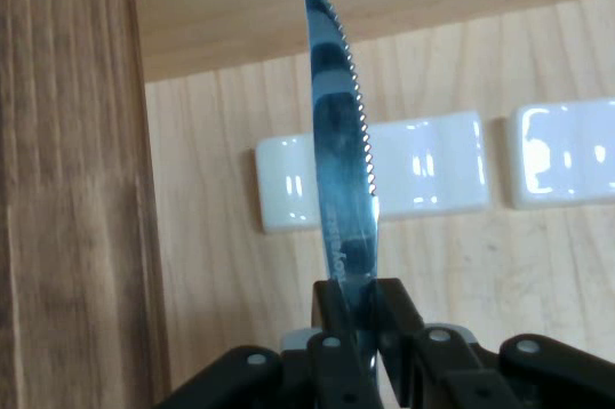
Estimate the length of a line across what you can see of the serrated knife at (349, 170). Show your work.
Physical span ≈ 1.6 cm
Endpoints: (317, 173), (373, 168)
Span in pixels = sqrt((373 - 317)^2 + (173 - 168)^2) = 56 px
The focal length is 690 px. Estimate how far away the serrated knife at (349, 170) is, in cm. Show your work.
Depth = focal length * physical span / span in pixels = 690 * 1.6 / 56 = 19.7 cm
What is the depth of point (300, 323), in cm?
33.1
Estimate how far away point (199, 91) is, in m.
0.360
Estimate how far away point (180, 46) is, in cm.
33.1
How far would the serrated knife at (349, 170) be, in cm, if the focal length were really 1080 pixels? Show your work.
Depth = focal length * physical span / span in pixels = 1080 * 1.6 / 56 = 30.9 cm
